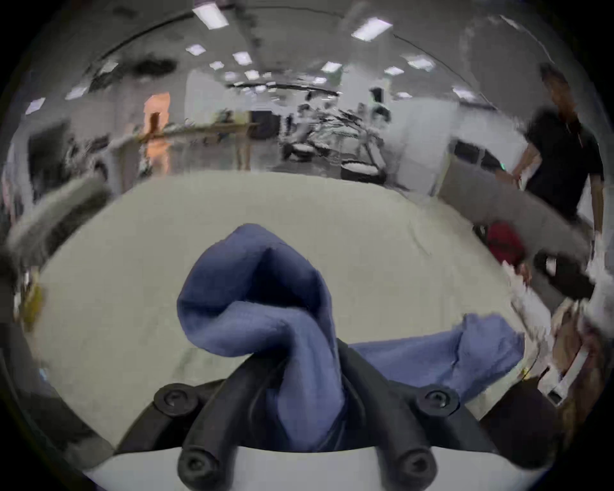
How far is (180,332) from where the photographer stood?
210mm

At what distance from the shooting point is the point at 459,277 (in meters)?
0.39

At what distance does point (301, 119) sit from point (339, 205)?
3355 millimetres

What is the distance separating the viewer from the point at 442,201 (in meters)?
1.03

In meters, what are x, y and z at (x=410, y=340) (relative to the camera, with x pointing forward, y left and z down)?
(0.236, -0.165, 0.151)

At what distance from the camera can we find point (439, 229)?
2.071 ft

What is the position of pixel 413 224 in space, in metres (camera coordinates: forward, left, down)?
(0.621, -0.406, -0.082)

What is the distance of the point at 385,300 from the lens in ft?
1.03

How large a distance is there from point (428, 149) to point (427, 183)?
0.57m

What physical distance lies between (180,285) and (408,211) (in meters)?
0.86

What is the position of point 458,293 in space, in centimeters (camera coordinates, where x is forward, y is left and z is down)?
(34.0, -37.6, 11.7)

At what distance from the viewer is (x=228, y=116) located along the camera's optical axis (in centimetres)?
470.1

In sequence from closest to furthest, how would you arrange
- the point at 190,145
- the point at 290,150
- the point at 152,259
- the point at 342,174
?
1. the point at 152,259
2. the point at 342,174
3. the point at 290,150
4. the point at 190,145

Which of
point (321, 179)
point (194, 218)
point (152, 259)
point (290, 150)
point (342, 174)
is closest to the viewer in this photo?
point (152, 259)

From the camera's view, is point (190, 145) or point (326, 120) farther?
point (190, 145)

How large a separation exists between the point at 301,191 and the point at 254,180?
25.9 centimetres

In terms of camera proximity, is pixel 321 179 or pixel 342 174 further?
pixel 342 174

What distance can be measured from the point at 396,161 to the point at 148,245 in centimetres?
380.2

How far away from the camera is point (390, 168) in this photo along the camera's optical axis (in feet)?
10.55

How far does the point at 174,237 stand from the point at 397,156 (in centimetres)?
374.0

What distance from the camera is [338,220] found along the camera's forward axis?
56.1 cm

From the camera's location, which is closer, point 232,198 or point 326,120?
point 232,198

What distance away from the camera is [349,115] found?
1842 millimetres
